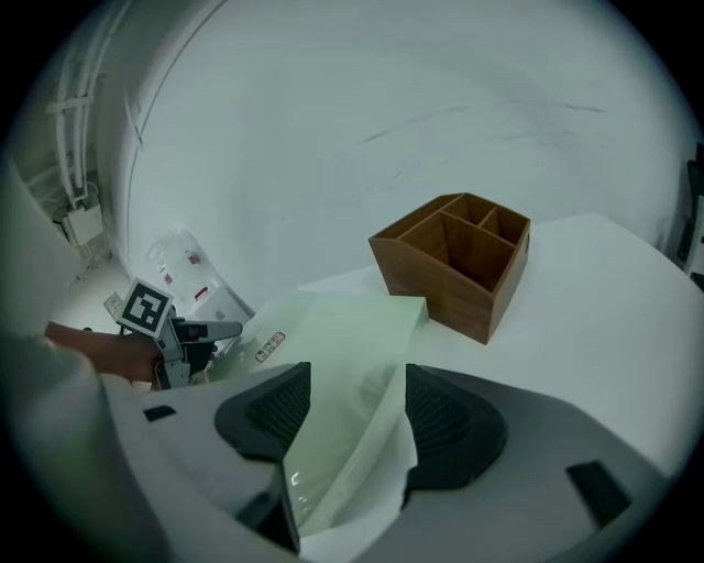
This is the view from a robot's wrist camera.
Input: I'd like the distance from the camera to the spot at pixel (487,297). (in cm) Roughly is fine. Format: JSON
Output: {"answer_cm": 13}
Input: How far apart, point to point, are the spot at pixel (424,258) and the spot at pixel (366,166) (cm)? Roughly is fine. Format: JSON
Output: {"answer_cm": 44}
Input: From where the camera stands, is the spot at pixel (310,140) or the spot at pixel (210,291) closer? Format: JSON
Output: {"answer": "spot at pixel (310,140)"}
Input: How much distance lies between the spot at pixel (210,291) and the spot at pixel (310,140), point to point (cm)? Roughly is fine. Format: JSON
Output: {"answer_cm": 103}
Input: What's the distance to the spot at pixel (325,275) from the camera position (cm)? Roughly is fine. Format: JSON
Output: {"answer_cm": 74}
